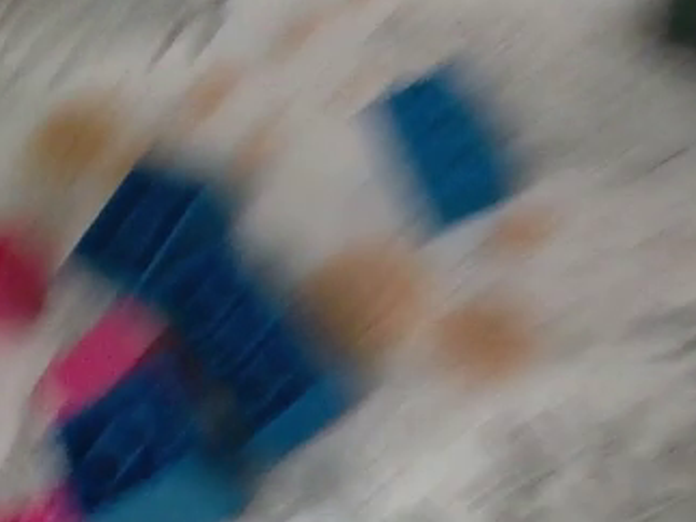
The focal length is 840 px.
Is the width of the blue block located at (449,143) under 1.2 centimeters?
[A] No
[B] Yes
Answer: A
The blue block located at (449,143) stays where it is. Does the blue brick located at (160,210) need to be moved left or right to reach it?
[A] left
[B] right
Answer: B
